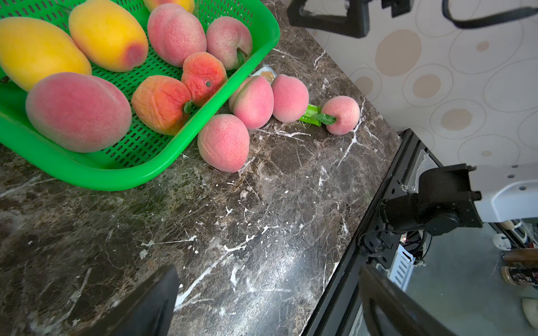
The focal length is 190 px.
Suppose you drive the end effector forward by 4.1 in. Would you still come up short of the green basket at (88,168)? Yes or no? No
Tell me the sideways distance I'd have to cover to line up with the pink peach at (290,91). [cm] 4.0 cm to the right
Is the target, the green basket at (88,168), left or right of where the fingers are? Left
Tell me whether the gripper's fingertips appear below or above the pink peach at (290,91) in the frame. Below
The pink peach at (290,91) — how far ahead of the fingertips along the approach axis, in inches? 11.0 in
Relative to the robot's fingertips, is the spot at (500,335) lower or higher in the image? Lower
